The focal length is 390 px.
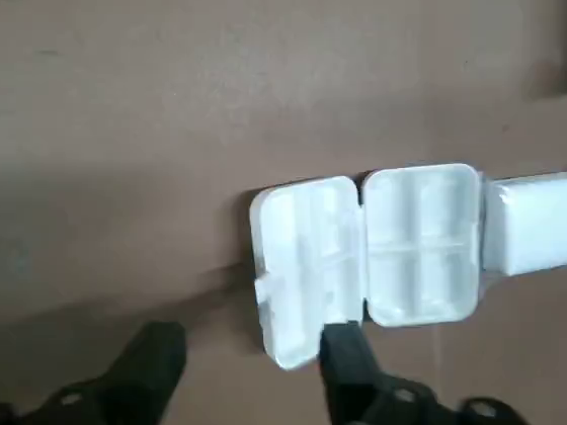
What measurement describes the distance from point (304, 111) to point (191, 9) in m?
0.087

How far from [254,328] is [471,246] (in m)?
0.163

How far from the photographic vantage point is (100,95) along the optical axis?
0.694 ft

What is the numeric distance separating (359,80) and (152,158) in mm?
141

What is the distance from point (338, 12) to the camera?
24.4cm

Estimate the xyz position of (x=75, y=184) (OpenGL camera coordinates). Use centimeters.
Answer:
(-11.6, 1.6, -21.5)

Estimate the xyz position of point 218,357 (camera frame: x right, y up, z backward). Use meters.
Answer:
(-0.044, -0.097, -0.260)

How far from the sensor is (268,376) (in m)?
0.275

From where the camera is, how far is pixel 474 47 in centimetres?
27.9

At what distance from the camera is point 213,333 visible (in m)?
0.256

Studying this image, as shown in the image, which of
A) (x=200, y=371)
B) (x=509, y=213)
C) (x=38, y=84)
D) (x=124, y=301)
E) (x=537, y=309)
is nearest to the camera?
(x=38, y=84)

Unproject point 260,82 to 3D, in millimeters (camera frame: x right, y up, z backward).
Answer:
(-14, 79, -237)

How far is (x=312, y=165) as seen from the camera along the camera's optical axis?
0.257 metres

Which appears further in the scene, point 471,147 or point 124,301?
point 471,147

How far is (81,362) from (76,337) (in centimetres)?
1.7

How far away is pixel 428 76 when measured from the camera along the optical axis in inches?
10.72

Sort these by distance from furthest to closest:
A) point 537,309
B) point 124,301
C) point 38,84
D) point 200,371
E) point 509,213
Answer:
point 537,309 → point 509,213 → point 200,371 → point 124,301 → point 38,84

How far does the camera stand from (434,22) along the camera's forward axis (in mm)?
266

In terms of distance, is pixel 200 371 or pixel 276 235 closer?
pixel 276 235

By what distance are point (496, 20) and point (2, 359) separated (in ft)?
1.279

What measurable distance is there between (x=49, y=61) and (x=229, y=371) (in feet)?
0.708

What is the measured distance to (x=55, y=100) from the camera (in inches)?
8.07

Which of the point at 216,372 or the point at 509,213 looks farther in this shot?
the point at 509,213
